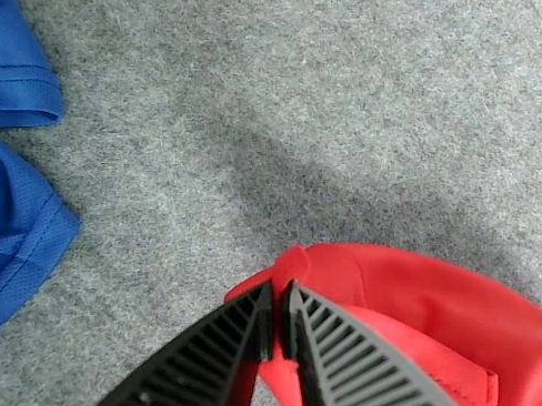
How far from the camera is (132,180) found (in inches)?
8.56

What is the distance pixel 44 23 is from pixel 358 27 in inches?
5.60

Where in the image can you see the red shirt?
(444, 344)

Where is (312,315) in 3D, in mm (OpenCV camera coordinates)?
(10, 27, 118)

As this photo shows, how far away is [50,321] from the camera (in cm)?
20.6

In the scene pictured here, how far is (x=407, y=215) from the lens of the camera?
24.2 cm

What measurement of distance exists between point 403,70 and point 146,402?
8.35 inches

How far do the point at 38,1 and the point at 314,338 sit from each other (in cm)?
19.4

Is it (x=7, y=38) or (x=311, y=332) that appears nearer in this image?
(x=311, y=332)

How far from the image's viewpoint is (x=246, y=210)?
0.226 m

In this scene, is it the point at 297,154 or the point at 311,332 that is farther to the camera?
the point at 297,154

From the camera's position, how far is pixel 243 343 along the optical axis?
0.108 meters

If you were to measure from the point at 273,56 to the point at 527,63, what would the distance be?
0.445ft

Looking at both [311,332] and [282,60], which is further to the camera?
[282,60]

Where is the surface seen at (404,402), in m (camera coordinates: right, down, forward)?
(0.023, 0.035, 0.086)

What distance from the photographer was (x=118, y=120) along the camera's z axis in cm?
21.9

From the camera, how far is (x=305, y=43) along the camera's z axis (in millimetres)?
245

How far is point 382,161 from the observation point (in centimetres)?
24.3
